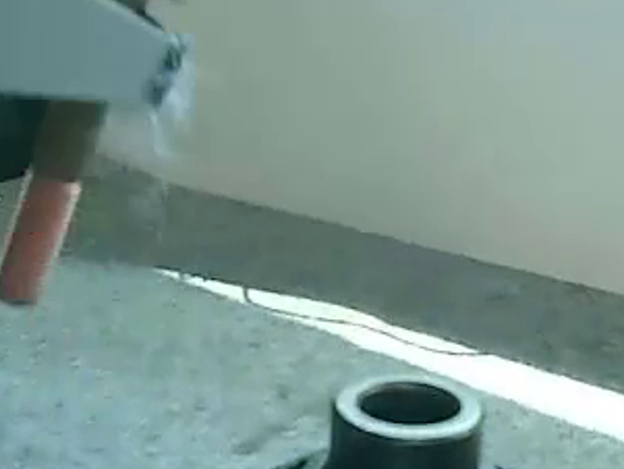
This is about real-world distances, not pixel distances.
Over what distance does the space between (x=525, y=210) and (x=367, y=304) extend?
11.0cm

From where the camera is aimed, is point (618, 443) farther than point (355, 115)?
No

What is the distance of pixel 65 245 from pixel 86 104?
46.9cm

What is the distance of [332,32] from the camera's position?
23.38 inches

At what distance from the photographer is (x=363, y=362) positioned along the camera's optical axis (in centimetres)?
45.6

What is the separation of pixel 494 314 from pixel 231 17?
28.3cm

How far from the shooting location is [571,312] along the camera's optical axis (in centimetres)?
49.2

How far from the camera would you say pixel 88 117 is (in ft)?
0.585

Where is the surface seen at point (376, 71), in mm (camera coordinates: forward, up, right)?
(581, 99, 40)

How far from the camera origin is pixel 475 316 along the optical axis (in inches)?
19.47

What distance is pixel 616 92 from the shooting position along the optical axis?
478mm

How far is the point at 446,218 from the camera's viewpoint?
22.78 inches

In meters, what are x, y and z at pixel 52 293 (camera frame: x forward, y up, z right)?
(0.561, -0.035, -0.146)

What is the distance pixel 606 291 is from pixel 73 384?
11.19 inches

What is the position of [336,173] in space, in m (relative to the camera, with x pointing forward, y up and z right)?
(0.628, 0.041, 0.017)

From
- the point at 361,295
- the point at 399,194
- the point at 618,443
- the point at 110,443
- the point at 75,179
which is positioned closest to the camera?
the point at 75,179

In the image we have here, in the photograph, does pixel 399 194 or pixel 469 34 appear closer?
pixel 469 34

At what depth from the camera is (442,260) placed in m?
0.569

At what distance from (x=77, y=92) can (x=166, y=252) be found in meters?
0.460

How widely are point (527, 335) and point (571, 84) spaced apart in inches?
5.43

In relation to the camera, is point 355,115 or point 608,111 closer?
point 608,111

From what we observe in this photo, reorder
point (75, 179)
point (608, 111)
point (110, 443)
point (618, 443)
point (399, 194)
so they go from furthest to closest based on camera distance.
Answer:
point (399, 194) → point (608, 111) → point (110, 443) → point (618, 443) → point (75, 179)

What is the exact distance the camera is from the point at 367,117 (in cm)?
59.7
